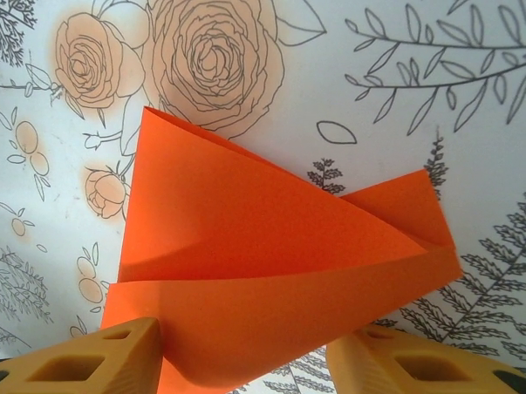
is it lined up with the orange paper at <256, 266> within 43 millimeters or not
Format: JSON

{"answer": true}

